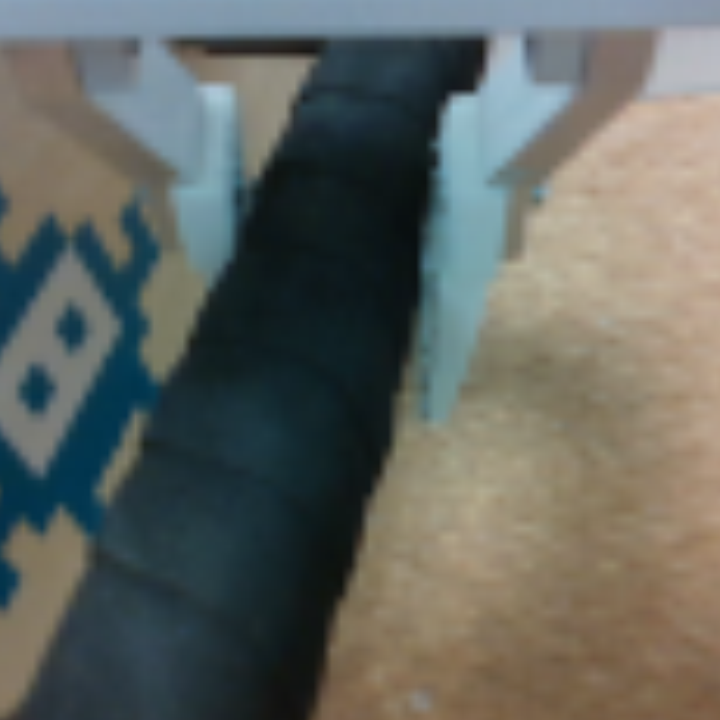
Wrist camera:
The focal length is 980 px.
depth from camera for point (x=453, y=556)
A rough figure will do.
282 mm
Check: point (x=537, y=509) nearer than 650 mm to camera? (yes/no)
Yes
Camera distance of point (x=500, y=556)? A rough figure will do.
279 mm
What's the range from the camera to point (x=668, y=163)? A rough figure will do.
369 mm
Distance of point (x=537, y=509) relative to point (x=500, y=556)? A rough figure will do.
19 mm
